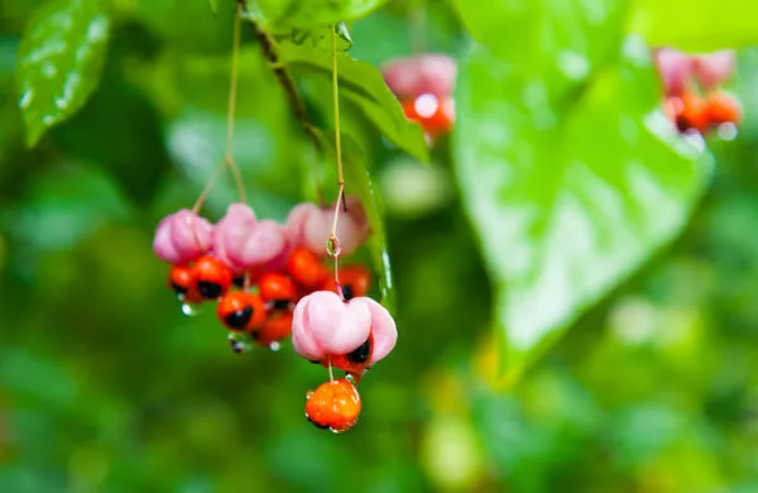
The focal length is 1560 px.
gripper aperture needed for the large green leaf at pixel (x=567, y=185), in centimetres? Roughly 3.0 centimetres.
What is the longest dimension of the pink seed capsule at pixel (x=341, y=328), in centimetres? 1.2 centimetres end to end.
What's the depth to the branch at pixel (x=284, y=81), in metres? It's 0.201 metres away.
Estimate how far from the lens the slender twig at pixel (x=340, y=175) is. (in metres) I'd estimate 0.185 metres.
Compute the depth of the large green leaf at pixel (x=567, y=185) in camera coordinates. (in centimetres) Somewhere near 19.8 centimetres.
